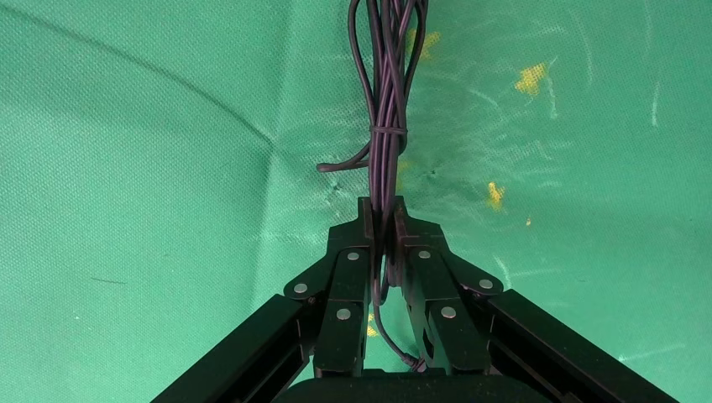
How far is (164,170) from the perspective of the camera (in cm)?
16.3

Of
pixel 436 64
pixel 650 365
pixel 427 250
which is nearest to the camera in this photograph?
pixel 427 250

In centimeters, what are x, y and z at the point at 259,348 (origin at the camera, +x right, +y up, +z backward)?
(-2.2, -3.2, -8.1)

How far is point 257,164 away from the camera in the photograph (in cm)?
16.8

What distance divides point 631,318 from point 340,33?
24.7 cm

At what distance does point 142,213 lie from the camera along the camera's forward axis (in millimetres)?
168

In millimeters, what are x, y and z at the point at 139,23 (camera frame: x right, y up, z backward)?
(-86, 72, -143)

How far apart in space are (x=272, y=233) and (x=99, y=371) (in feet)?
0.402

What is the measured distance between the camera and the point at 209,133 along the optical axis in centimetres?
16.0

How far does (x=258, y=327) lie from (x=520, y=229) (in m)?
0.160

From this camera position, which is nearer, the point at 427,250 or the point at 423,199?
the point at 427,250

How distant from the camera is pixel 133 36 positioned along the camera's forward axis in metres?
0.144

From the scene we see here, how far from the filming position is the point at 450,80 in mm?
168

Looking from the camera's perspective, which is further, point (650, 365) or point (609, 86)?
point (650, 365)

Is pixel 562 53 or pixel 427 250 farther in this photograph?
pixel 562 53

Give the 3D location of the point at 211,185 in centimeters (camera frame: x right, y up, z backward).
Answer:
(-6.8, 0.9, -16.8)

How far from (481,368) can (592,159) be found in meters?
0.164

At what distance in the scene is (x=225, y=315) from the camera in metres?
0.193

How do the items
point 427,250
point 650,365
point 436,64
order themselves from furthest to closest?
point 650,365 → point 436,64 → point 427,250

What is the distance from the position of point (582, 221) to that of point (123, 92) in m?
0.235

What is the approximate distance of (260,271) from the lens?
0.187 m

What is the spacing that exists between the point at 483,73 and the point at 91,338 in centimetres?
23.5

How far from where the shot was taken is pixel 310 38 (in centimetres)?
15.3
